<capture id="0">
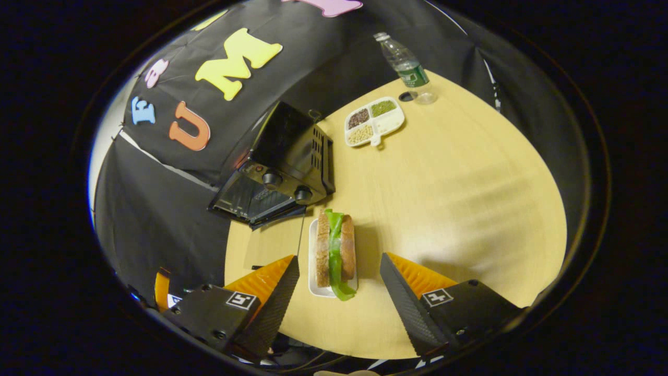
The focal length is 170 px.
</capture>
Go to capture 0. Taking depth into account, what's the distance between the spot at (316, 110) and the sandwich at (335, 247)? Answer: about 614 mm
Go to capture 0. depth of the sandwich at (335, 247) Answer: about 170 mm
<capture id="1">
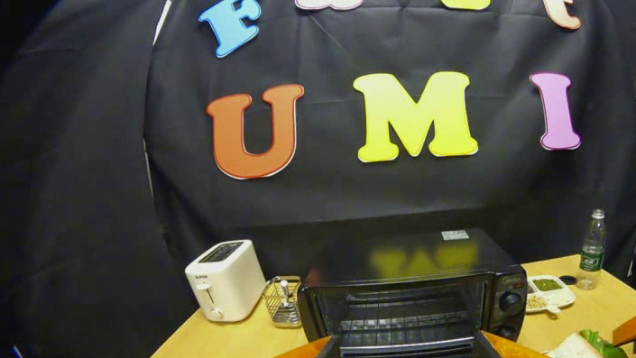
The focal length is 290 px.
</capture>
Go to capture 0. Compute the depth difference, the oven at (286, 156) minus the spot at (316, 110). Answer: about -307 mm
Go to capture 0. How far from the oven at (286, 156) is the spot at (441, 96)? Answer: about 389 mm
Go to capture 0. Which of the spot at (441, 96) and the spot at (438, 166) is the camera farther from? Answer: the spot at (441, 96)
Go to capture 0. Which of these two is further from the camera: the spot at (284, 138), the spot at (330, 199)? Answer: the spot at (330, 199)
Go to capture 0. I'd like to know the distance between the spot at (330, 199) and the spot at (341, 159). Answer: about 119 mm
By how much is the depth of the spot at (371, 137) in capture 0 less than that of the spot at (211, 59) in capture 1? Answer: 475 mm
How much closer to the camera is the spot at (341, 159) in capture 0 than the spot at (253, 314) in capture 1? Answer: 179 mm
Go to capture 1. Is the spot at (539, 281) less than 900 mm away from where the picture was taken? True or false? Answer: true
